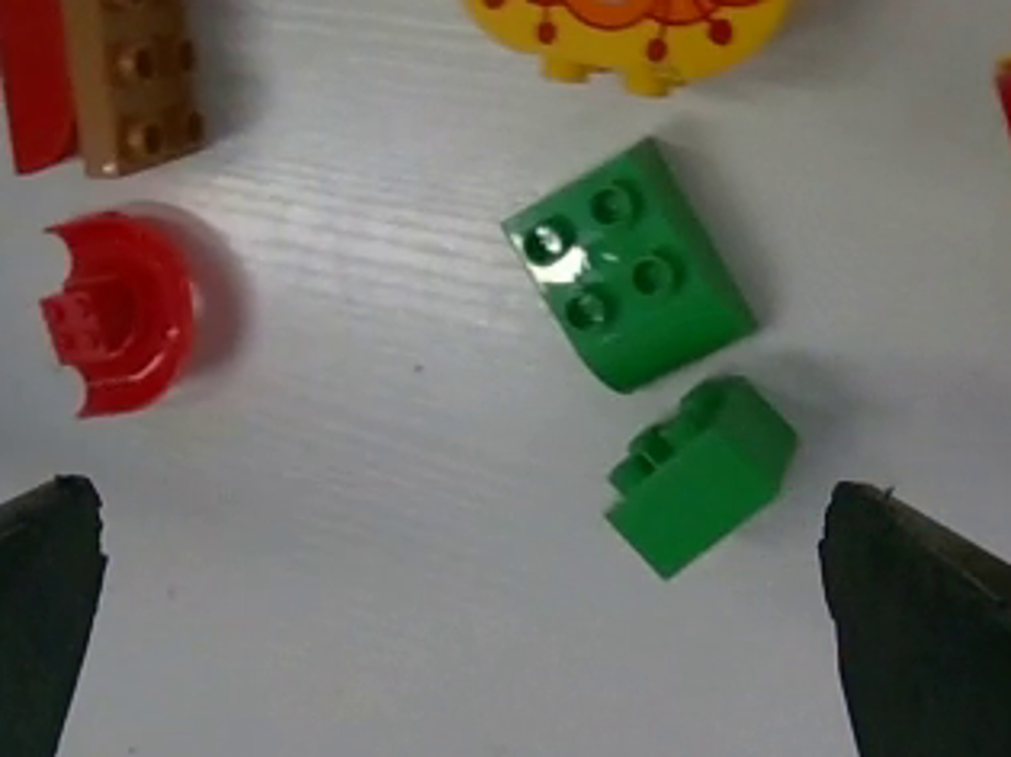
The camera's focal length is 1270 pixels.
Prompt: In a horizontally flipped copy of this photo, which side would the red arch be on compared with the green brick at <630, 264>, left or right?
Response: right

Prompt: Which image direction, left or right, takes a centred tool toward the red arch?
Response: left

